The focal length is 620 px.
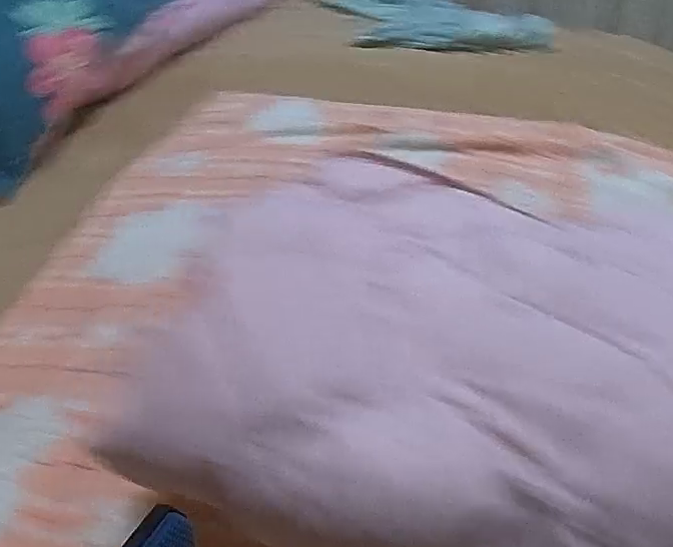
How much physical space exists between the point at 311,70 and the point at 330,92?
12.3 cm

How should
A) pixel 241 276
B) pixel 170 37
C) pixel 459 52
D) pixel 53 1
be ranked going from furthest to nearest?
1. pixel 459 52
2. pixel 170 37
3. pixel 53 1
4. pixel 241 276

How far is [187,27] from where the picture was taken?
100.5cm

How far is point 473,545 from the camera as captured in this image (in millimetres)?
183

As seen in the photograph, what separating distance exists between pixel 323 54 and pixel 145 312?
75.5cm

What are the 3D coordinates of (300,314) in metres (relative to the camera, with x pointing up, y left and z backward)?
(-0.014, 0.013, -0.223)

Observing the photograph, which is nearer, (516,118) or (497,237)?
(497,237)

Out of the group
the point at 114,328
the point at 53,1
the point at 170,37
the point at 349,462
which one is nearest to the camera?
the point at 349,462

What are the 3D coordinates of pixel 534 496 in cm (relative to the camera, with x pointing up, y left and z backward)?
(-7.4, -6.5, -18.8)

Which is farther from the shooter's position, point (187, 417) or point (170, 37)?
point (170, 37)

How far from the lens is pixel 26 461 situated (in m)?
0.30

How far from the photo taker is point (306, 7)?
145.8 centimetres

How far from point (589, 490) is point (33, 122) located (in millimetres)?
648

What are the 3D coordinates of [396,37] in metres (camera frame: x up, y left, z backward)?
(0.453, -0.100, -1.122)

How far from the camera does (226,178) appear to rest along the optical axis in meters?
0.61

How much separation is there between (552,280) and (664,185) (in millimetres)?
475

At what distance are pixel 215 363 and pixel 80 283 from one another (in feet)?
0.98

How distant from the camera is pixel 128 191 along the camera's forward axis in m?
0.59

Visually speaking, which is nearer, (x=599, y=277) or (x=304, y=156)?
(x=599, y=277)

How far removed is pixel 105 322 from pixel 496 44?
1.04 meters

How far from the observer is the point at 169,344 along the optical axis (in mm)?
209

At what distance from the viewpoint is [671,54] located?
1.56 meters

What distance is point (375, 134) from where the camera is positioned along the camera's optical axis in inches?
27.75
